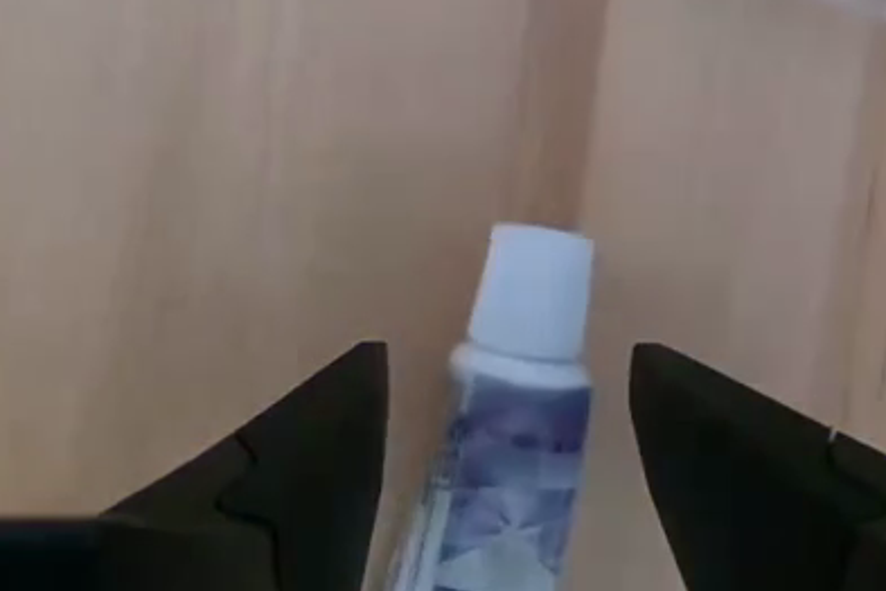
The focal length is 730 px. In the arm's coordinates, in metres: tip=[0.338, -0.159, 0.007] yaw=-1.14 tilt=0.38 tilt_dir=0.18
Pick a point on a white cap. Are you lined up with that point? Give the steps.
White cap: at (528, 312)
Going straight down, the gripper lands at: (515, 382)
Offset right in the picture ≈ 0.001 m
Offset up in the picture ≈ 0.010 m
Picture right, in the arm's axes = (cos(yaw), sin(yaw)) = (cos(-1.14), sin(-1.14)) = (0.418, -0.909)
Picture up, in the arm's axes = (-sin(yaw), cos(yaw)) = (0.909, 0.418)
Move = offset right × picture right + offset up × picture up = 0.001 × (0.418, -0.909) + 0.010 × (0.909, 0.418) = (0.010, 0.003) m
Target = tip + move = (0.338, -0.159) + (0.010, 0.003) = (0.348, -0.156) m
Length of the move = √(0.010² + 0.003²) = 0.010 m
Lined up (within 0.02 m)? 0.010 < 0.02, so yes
